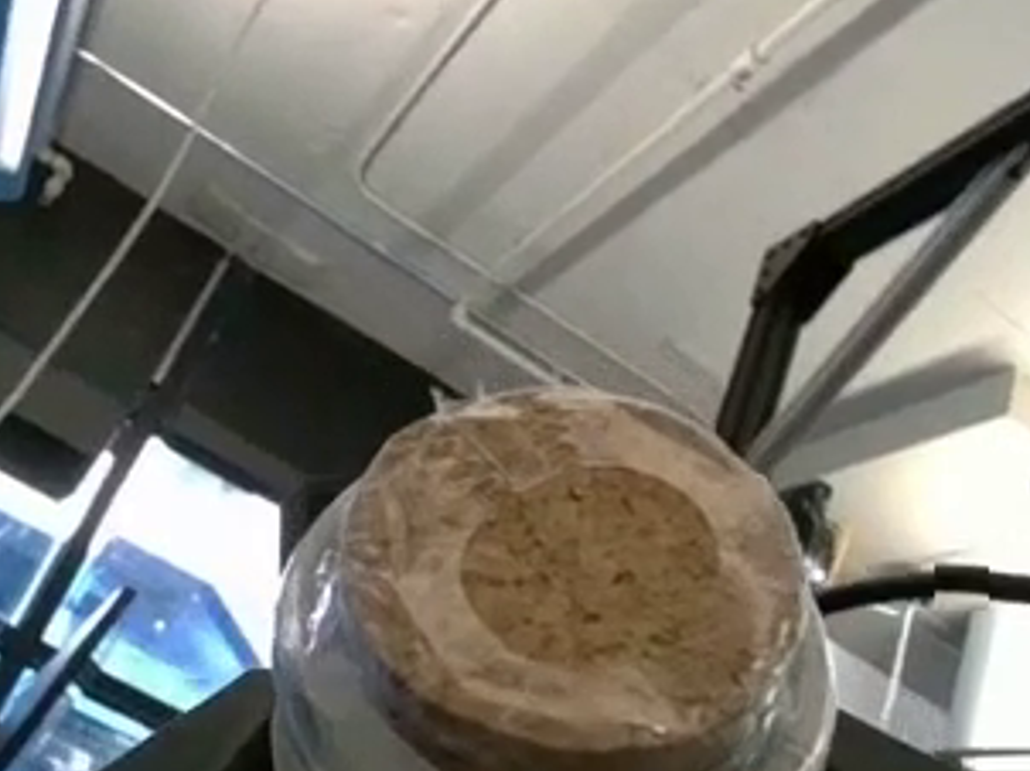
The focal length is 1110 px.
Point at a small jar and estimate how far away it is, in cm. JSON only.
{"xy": [561, 714], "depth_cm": 6.8}
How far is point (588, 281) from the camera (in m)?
2.990
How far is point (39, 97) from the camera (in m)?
1.901
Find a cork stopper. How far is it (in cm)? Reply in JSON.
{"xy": [574, 578], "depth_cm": 7.4}
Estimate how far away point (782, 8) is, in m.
2.055
